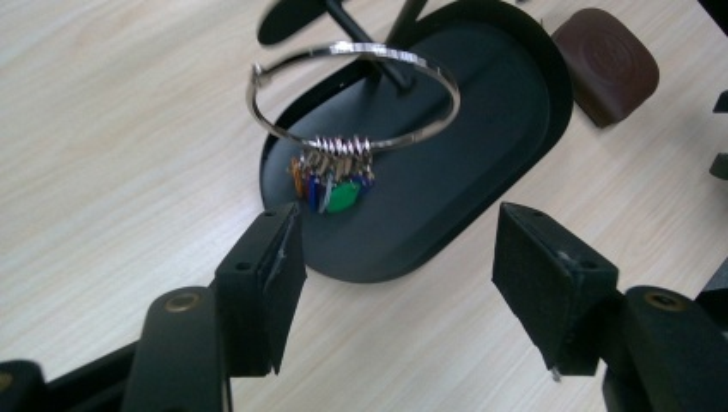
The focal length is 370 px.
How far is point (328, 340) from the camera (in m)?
0.272
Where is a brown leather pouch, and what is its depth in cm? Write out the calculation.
Position in the image: (610, 60)
Opposite edges: (565, 24), (638, 106)
Apparent size = √((638 - 565)² + (106 - 24)²) = 110 px
True size ≈ 10.2 cm
Depth = focal length × true size / apparent size = 370 × 10.2 / 110 = 34.3 cm
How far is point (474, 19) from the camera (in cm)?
34.6
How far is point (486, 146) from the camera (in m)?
0.328
